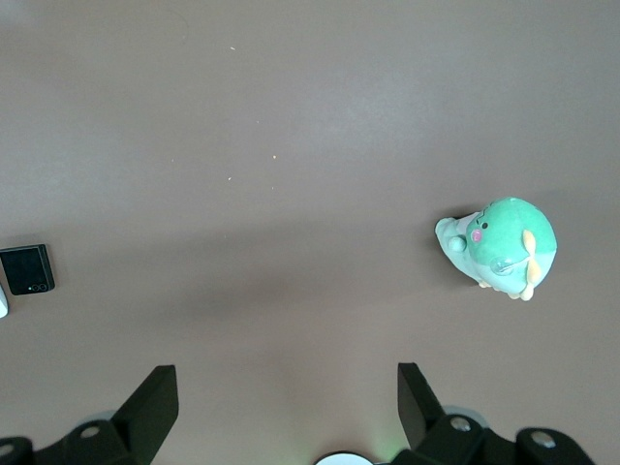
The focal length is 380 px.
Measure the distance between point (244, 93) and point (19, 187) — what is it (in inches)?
16.41

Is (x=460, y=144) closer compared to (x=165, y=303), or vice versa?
(x=460, y=144)

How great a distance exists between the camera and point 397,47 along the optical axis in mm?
575

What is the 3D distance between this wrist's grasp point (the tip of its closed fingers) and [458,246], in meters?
0.433

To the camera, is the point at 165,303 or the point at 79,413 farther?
the point at 79,413

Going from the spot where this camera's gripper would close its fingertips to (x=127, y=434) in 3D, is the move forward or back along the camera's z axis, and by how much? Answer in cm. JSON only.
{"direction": "back", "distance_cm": 5.2}

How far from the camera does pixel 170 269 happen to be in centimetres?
65.1

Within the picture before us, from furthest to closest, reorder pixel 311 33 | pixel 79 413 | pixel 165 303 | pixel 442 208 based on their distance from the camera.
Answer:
pixel 79 413
pixel 165 303
pixel 442 208
pixel 311 33

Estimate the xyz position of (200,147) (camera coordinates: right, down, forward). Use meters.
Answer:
(-0.184, -0.141, 0.612)

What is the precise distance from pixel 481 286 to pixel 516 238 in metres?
0.175

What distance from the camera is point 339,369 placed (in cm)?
67.8

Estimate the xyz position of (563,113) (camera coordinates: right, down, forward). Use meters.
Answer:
(0.397, -0.190, 0.586)

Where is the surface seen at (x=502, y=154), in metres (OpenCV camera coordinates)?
(0.306, -0.128, 0.600)

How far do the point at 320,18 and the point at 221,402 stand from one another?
682 millimetres

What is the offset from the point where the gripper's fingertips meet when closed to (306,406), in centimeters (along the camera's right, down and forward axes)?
(0.0, 26.0, 53.0)

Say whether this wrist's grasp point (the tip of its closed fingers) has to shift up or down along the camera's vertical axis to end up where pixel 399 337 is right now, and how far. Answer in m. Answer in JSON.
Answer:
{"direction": "down", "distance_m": 0.124}

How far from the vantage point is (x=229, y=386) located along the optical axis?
0.689m

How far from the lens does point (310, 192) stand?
0.620m

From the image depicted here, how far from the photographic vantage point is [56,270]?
65.7cm

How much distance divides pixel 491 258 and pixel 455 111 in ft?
0.840

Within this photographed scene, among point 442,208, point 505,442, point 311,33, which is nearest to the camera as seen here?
point 505,442

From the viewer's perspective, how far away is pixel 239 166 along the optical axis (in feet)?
2.019

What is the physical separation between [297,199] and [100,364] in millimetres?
481

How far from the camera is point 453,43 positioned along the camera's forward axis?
0.572m

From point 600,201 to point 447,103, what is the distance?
0.303 meters

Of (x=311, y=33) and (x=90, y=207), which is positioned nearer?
(x=311, y=33)

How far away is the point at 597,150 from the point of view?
59.5cm
